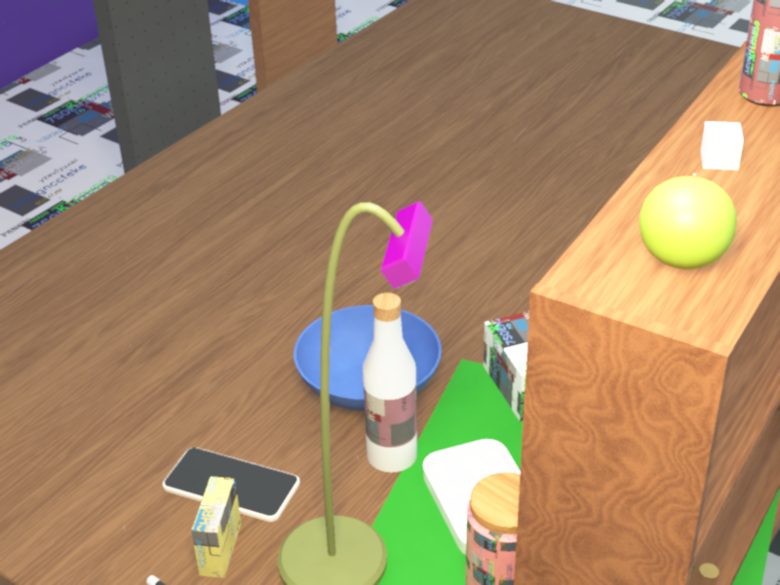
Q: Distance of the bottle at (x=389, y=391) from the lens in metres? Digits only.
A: 1.35
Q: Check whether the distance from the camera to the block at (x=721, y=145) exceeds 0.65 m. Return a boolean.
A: True
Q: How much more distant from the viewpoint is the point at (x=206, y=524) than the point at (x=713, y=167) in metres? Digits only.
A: 0.21
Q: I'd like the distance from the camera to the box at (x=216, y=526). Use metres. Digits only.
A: 1.27
